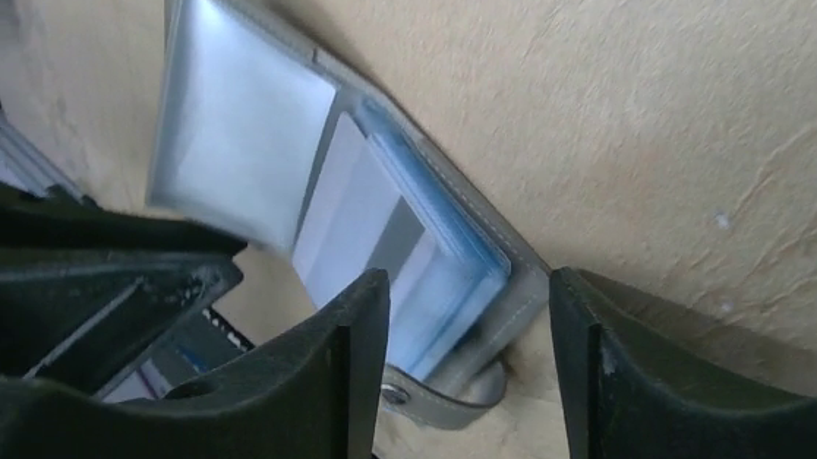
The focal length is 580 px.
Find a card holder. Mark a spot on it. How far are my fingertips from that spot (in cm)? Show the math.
Where the fingertips would meet: pixel (469, 278), depth ≈ 15.0 cm
Card holder: pixel (283, 151), depth ≈ 19.4 cm
Forward = object depth - fingertip depth = 19.4 - 15.0 = 4.4 cm
Right of the fingertips ≈ -6.3 cm
Down from the fingertips ≈ -3.8 cm
Distance = √(forward² + right² + down²) = √(4.4² + (-6.3)² + (-3.8)²) = 8.6 cm
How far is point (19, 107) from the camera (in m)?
0.530
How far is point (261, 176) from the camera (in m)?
0.204
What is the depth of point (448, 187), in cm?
16.2
